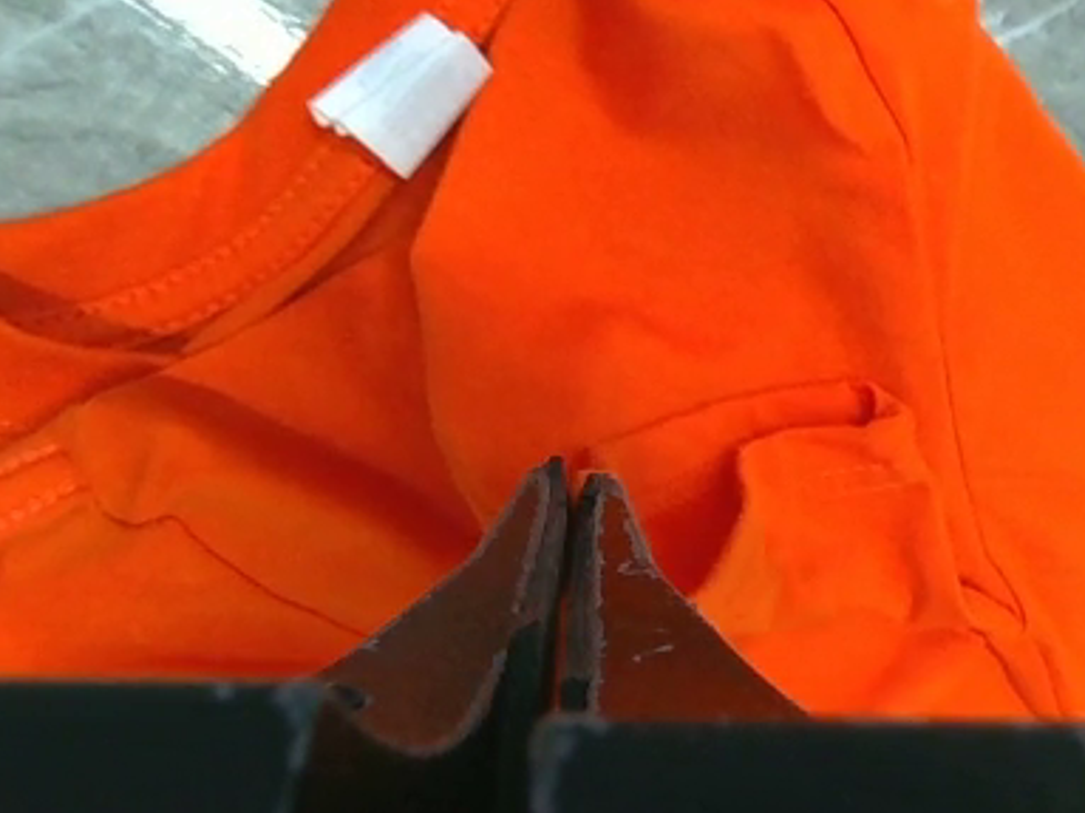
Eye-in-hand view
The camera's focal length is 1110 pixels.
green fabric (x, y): Not visible
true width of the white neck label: 19 millimetres
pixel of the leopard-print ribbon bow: Leopard-print ribbon bow not found
